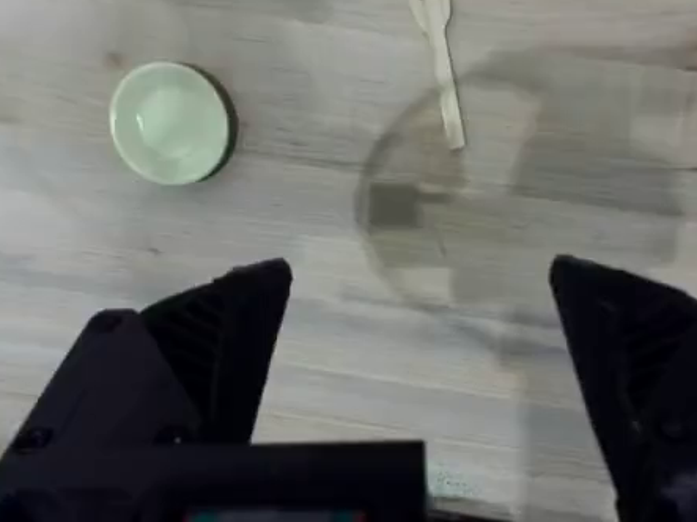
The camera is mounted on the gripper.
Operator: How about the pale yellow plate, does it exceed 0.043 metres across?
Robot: yes
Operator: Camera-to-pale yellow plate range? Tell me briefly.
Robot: 0.379 metres from the camera.
